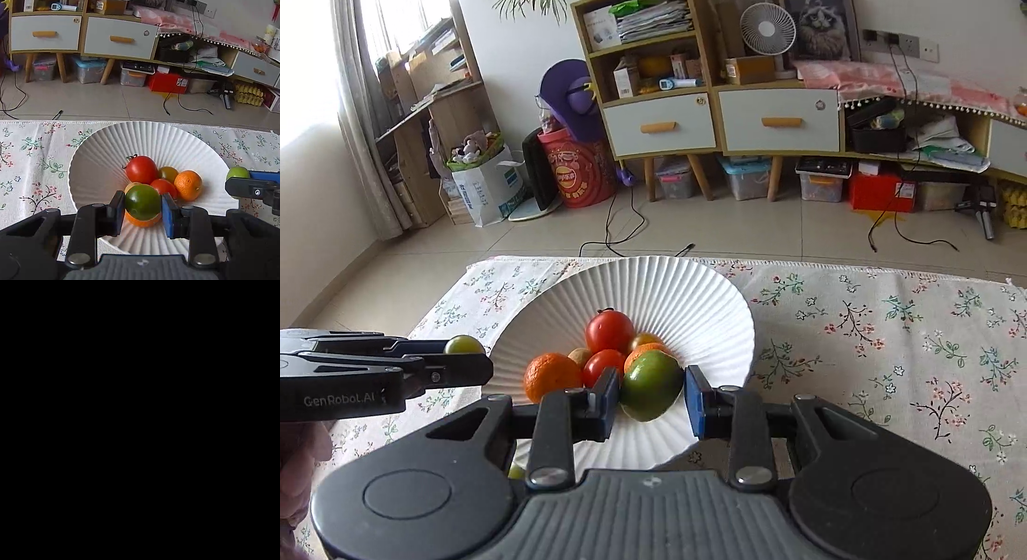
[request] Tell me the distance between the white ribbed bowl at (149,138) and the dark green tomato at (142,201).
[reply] roughly 171 mm
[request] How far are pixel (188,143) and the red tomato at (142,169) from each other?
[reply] Close to 94 mm.
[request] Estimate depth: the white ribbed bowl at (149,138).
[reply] I'd say 310 mm.
